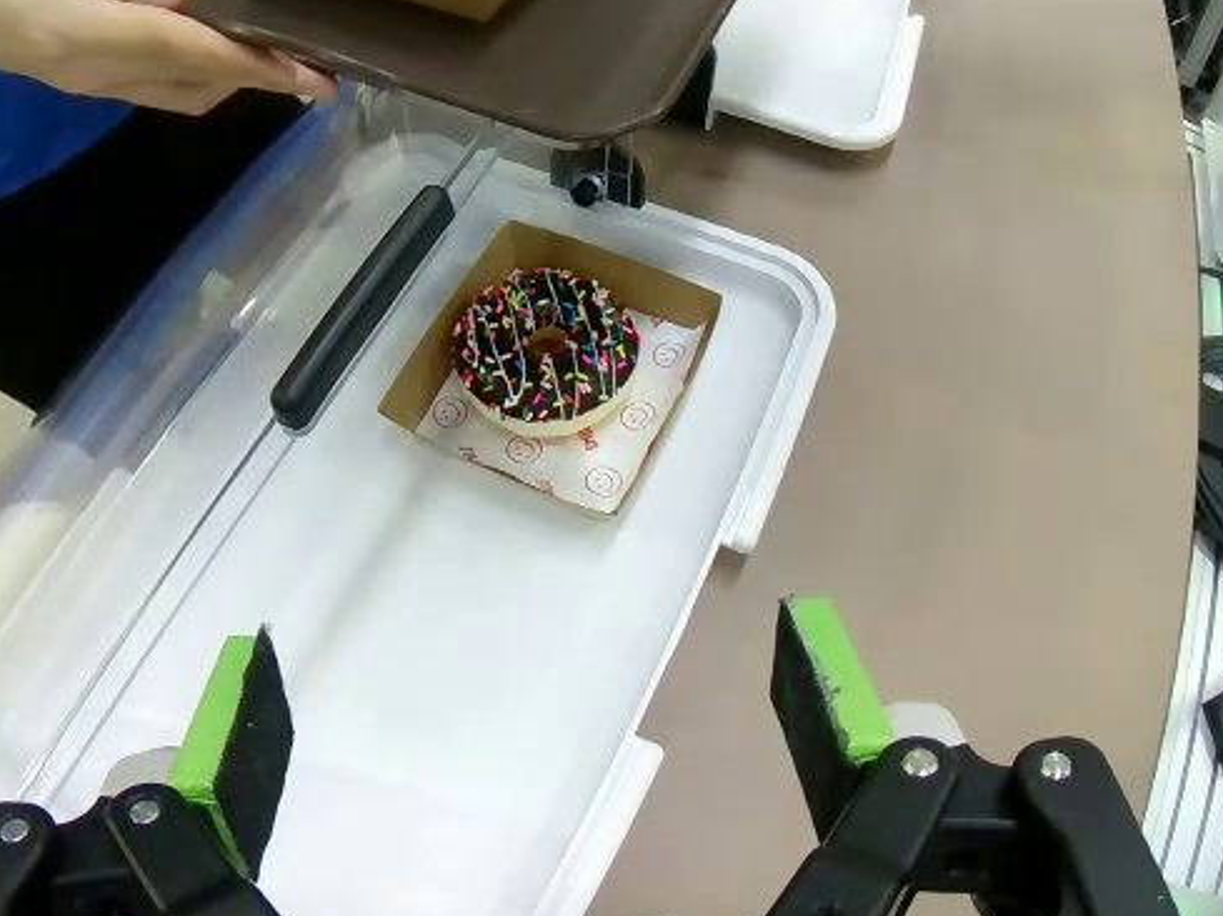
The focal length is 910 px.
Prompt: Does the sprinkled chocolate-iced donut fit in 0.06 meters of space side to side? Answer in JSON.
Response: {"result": false}

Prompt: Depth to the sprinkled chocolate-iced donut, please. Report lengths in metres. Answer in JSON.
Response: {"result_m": 0.447}

